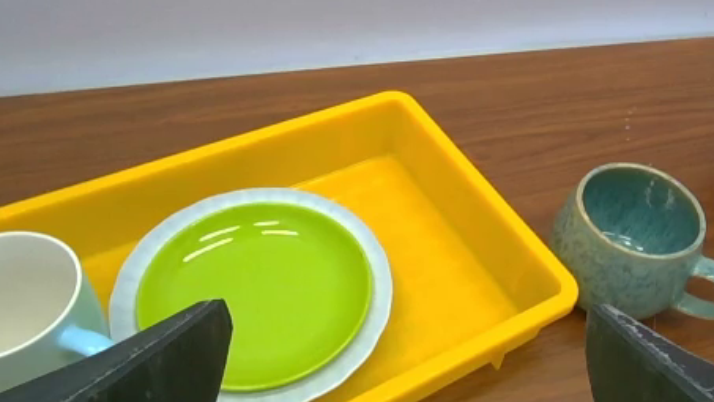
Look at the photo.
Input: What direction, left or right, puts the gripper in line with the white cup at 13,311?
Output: left
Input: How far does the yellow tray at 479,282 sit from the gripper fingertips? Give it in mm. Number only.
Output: 333
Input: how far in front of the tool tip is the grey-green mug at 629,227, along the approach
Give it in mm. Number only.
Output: 244
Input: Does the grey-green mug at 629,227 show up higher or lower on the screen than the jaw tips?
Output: higher
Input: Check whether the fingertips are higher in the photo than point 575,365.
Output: yes
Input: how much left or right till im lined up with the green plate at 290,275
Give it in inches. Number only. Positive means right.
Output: -3.8
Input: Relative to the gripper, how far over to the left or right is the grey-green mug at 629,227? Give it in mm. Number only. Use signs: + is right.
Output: +164
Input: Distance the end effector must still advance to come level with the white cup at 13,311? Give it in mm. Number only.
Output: 114
